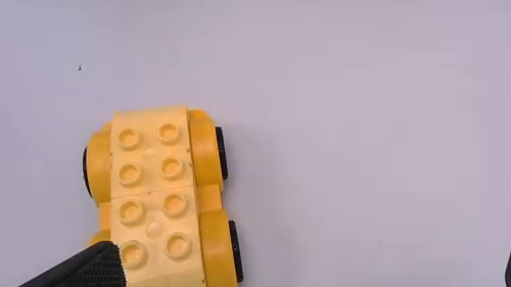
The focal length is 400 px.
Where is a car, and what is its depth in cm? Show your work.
Position in the image: (157, 219)
Opposite edges: (100, 228), (224, 210)
Size in the image = √((224 - 100)² + (228 - 210)²) = 125 px
Actual size ≈ 5.1 cm
Depth = focal length × actual size / size in the image = 400 × 5.1 / 125 = 16.3 cm
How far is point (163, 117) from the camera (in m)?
0.175
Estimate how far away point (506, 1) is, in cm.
30.6
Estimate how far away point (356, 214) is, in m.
0.204
